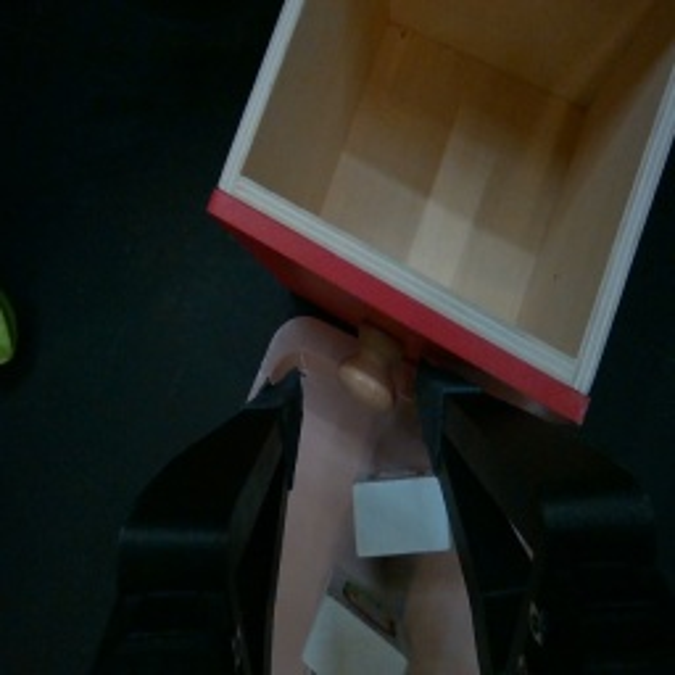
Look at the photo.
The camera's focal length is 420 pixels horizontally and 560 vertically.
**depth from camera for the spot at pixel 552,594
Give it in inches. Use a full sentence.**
The distance between the lens and the spot at pixel 552,594 is 2.8 in.

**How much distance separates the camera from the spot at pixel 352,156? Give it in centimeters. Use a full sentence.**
Looking through the camera, the spot at pixel 352,156 is about 22.0 cm away.

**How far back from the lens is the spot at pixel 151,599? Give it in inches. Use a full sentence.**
The spot at pixel 151,599 sits 2.8 in from the camera.

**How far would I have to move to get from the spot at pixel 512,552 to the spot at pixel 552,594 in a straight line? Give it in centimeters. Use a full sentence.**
The vector from the spot at pixel 512,552 to the spot at pixel 552,594 has a length of 3.8 cm.

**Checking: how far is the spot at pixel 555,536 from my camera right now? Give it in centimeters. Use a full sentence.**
The spot at pixel 555,536 has a depth from the camera of 7.1 cm.

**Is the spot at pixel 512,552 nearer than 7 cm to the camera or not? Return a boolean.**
false

